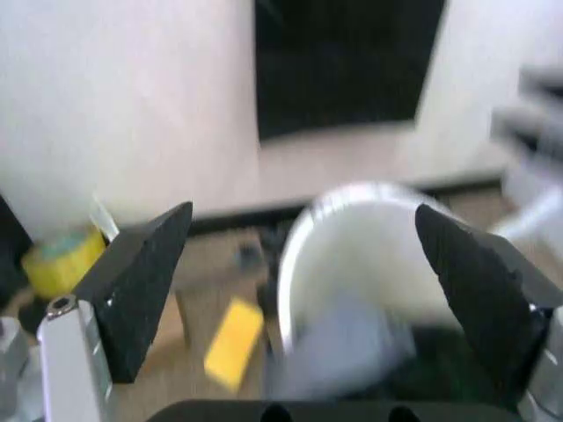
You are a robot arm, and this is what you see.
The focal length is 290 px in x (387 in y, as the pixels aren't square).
Q: How far away does the spot at [245, 290] sit from the point where this was shot? (in centimetres) Answer in a sentence.
A: It's roughly 43.4 cm from the lens.
Q: Give me the range from the camera to the spot at [237, 292]. (in centimetres) Answer in a sentence.
A: I'd say 42.9 cm.
Q: how far away is the spot at [76, 119] from the camera in this shot
(in centimetres) Answer in a sentence.
A: It's roughly 45.8 cm from the lens.
Q: Camera distance of the spot at [83, 261]? (in centimetres) Tell me briefly.
A: 44.5 cm.
